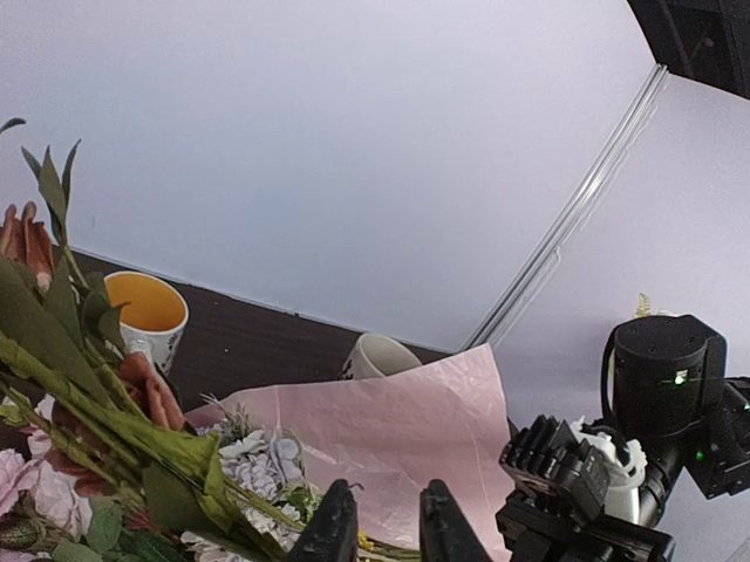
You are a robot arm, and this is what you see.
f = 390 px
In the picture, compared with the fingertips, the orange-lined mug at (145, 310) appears higher.
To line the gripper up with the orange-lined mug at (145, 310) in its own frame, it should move 24cm to the left and 7cm down.
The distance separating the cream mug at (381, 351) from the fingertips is 38cm.
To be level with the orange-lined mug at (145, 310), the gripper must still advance 24cm.
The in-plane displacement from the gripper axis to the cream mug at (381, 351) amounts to 1cm to the left and 18cm down.
